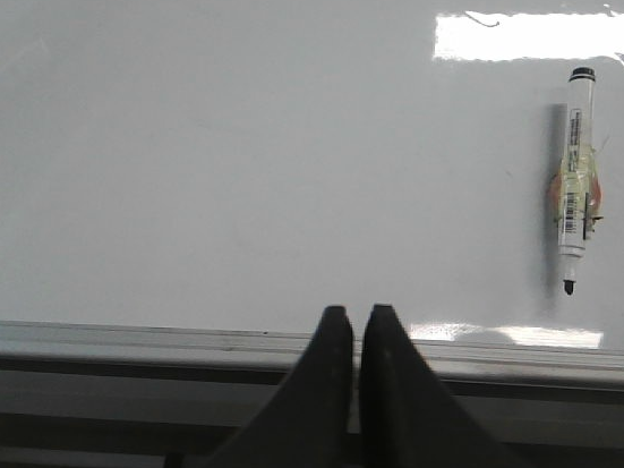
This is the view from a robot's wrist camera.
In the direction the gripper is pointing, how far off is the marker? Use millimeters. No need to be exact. 195 millimeters
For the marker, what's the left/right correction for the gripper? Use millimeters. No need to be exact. 127 millimeters right
